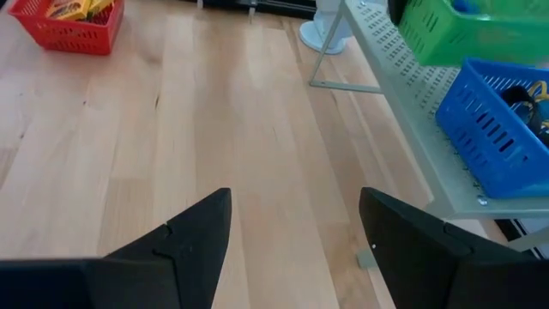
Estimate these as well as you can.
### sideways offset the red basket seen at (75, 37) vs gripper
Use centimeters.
left: 28.9 cm

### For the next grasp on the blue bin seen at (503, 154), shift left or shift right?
right

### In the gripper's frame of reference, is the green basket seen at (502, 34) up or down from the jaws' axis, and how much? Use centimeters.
up: 6.7 cm

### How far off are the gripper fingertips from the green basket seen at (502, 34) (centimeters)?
24.7 cm

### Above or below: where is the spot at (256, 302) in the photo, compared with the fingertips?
below

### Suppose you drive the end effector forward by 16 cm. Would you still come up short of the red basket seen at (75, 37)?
yes

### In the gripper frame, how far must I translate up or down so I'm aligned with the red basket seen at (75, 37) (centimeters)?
up: 7.1 cm

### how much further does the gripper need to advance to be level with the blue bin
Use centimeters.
9.2 cm

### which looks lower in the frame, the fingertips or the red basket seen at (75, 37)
the fingertips

